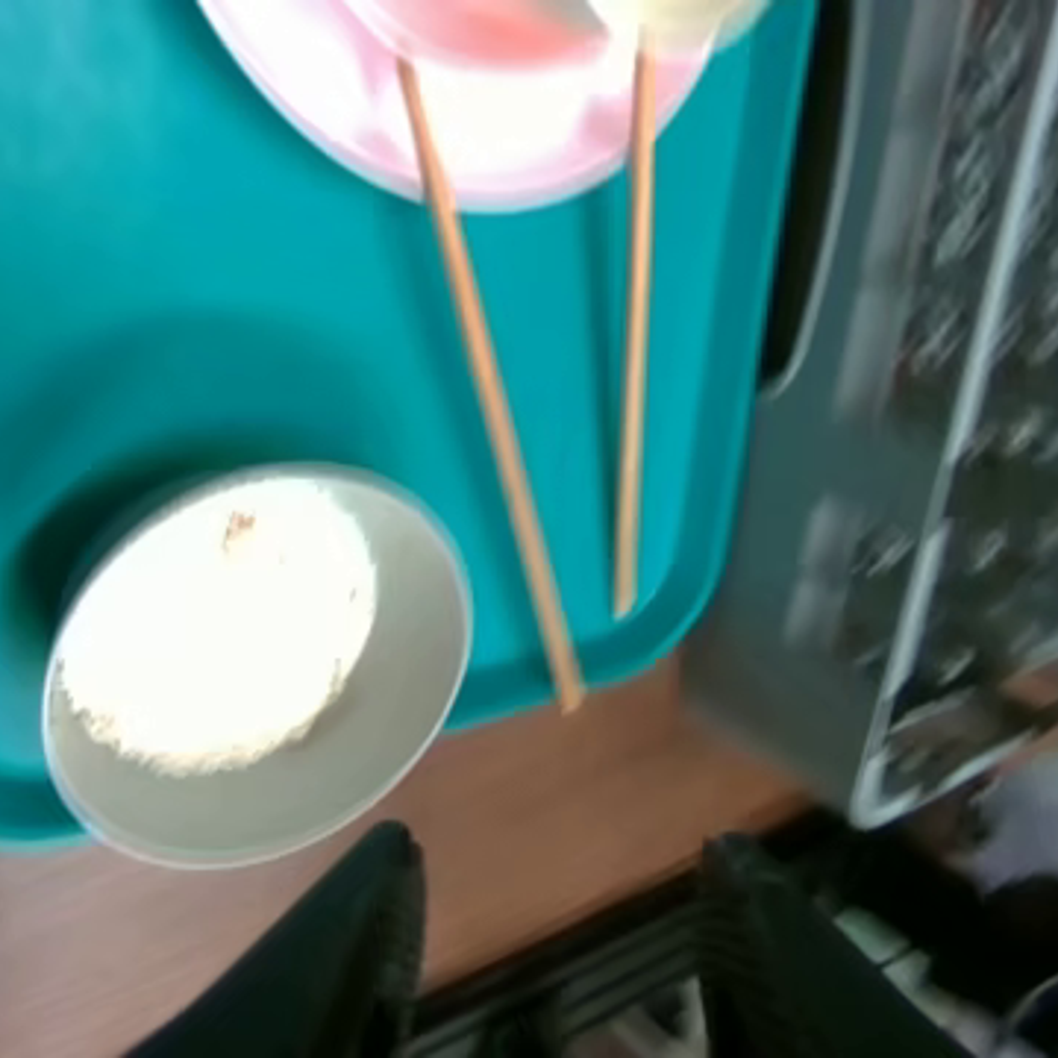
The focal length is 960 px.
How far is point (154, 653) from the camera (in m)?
0.270
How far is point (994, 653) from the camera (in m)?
0.508
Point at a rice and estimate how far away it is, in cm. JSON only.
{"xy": [218, 627], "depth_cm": 28.2}
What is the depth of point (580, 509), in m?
0.370
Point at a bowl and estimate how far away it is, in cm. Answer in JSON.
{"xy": [230, 818], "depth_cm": 28.6}
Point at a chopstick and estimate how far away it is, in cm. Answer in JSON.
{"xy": [556, 645], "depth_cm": 36.0}
